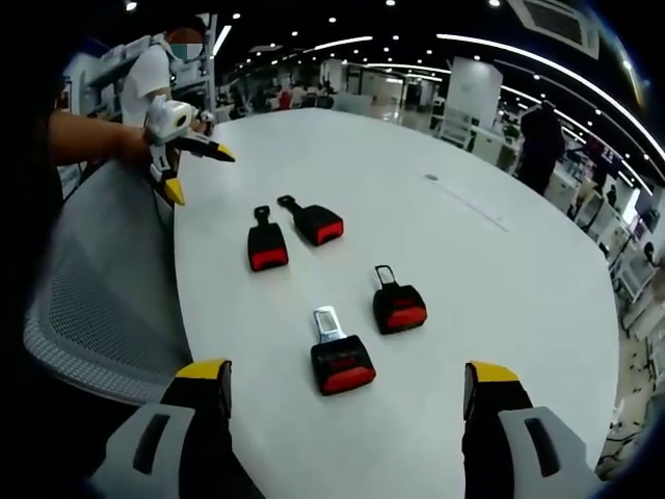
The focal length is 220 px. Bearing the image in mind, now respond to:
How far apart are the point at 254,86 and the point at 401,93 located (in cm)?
345.7

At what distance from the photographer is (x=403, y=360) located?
20.4 cm

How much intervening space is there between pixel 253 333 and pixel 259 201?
10.92 inches

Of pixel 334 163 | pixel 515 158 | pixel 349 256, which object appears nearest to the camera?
pixel 349 256

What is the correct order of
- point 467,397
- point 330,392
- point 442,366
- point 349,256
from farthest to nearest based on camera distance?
point 349,256 > point 442,366 > point 330,392 > point 467,397

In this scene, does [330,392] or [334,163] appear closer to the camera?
[330,392]

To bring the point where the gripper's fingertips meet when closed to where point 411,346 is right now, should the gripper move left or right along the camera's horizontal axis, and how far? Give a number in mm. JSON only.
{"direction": "right", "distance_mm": 74}

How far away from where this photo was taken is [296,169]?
1.697 ft

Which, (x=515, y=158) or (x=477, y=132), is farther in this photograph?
(x=477, y=132)

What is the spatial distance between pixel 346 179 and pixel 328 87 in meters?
5.183

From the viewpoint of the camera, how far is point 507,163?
82.71 inches

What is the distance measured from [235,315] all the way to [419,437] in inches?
9.18

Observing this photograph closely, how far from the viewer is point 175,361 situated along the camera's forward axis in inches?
7.11

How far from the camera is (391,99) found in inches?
163.44

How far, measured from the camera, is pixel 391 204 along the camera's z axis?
41.6 centimetres

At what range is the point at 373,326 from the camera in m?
0.232

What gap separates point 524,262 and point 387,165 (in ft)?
1.422

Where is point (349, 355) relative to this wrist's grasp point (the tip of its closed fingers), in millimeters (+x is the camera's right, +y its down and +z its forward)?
(5, 25, 60)

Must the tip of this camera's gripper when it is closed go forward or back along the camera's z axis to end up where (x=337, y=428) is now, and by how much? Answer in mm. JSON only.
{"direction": "forward", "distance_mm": 28}

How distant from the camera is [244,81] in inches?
138.03

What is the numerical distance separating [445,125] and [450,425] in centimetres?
363.4

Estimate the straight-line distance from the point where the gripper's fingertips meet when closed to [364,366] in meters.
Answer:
0.066

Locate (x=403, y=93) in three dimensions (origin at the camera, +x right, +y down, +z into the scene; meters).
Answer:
(1.521, -3.909, 3.992)

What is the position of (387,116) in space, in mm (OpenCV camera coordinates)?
(1048, -3105, 4061)

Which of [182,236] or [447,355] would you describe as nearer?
[447,355]

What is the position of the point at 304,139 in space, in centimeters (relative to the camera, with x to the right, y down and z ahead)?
(-13.0, -44.8, 74.4)

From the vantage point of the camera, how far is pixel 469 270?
0.299 m
